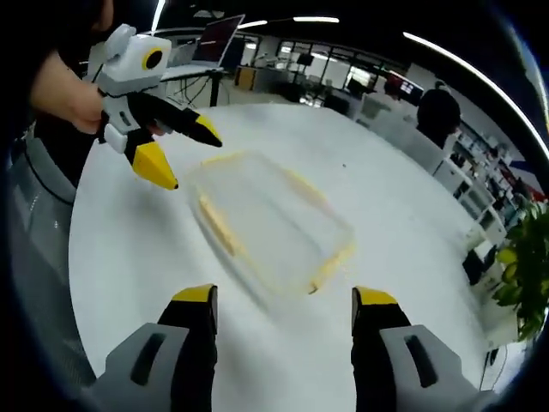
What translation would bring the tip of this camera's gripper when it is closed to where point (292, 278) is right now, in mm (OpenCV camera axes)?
(0, 23, 68)

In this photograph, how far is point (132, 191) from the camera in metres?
0.222

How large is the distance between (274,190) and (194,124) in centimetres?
16.4

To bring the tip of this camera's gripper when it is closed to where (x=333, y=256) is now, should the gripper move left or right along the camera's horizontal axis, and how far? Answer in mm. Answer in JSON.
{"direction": "right", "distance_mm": 56}

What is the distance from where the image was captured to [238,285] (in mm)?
176

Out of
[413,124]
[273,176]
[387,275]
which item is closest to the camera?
[387,275]

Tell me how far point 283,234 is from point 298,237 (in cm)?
2.0

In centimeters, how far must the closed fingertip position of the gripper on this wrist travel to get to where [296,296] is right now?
6.6

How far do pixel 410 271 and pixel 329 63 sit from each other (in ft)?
20.483

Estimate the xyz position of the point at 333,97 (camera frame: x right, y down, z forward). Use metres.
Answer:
(1.323, -2.891, 3.938)

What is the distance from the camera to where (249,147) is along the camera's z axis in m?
0.382

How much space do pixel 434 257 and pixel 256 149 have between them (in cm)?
45.1

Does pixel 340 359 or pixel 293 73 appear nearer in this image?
pixel 340 359

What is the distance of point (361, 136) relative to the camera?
2.225ft

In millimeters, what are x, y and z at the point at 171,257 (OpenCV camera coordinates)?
(-126, 56, 176)

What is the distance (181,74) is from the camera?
0.417 meters

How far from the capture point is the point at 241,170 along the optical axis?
12.39 inches

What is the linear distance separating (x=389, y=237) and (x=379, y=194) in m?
0.129

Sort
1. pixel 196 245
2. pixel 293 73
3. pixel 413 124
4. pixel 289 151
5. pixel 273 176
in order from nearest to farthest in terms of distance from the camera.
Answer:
pixel 196 245, pixel 273 176, pixel 289 151, pixel 413 124, pixel 293 73

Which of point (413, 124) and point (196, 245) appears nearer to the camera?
point (196, 245)

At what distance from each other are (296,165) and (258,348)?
0.325m

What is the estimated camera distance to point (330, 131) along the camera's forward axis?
60.0 centimetres

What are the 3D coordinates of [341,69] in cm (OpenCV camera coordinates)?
(188.4, -439.2, 426.9)

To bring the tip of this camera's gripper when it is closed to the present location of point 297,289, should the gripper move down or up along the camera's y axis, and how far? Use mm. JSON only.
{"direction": "down", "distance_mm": 34}

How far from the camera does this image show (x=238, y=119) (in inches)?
19.55

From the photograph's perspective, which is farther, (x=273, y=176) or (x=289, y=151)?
(x=289, y=151)

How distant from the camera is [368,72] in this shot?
3.897 m
